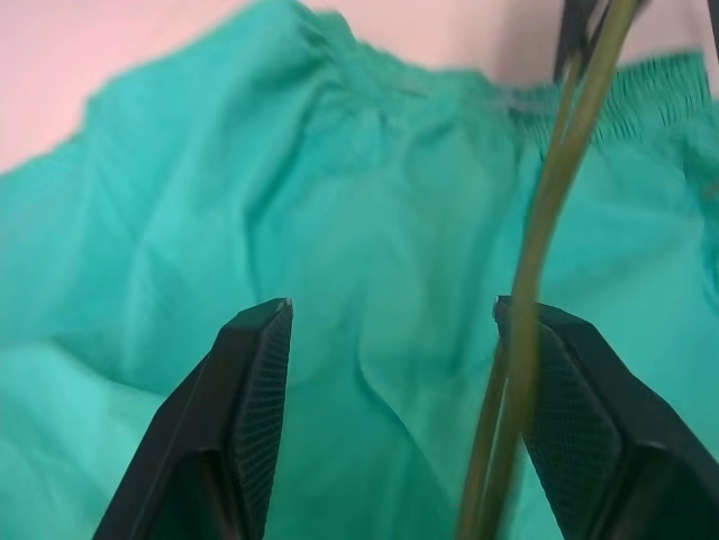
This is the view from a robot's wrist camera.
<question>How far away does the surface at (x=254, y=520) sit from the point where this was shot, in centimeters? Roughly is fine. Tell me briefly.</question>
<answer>From where the picture was taken, the surface at (x=254, y=520) is about 7cm away.</answer>
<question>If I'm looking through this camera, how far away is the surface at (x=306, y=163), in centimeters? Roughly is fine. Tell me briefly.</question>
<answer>The surface at (x=306, y=163) has a depth from the camera of 21cm.</answer>
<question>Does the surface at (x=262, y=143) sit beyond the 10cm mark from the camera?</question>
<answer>Yes.</answer>
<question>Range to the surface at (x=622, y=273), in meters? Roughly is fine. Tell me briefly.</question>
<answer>In this image, the depth of the surface at (x=622, y=273) is roughly 0.17m.</answer>
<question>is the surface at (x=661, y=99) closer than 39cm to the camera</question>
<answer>Yes.</answer>
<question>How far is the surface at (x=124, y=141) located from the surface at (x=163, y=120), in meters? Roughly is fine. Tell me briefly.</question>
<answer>The Euclidean distance from the surface at (x=124, y=141) to the surface at (x=163, y=120) measures 0.02m.</answer>
